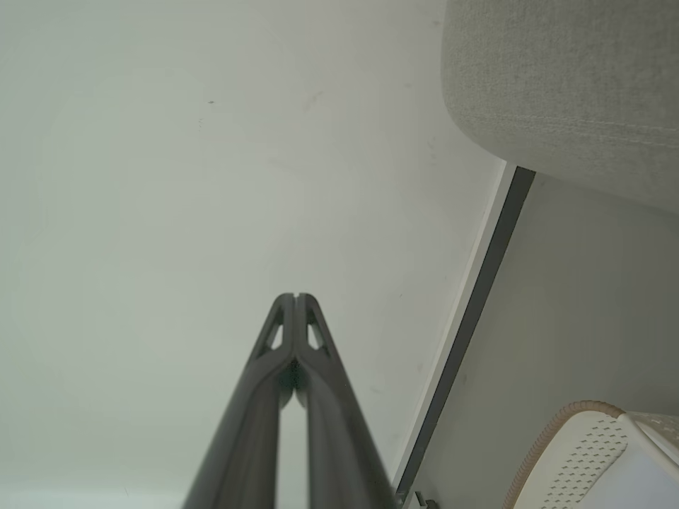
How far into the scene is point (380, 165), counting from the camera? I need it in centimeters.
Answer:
About 63.9 cm.
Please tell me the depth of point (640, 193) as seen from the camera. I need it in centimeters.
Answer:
About 22.7 cm.
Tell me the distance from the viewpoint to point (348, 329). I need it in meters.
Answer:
About 0.764 m.
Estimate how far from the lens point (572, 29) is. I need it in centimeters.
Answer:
About 20.4 cm.
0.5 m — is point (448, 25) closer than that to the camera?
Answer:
Yes.
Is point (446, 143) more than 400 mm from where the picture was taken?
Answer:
Yes.
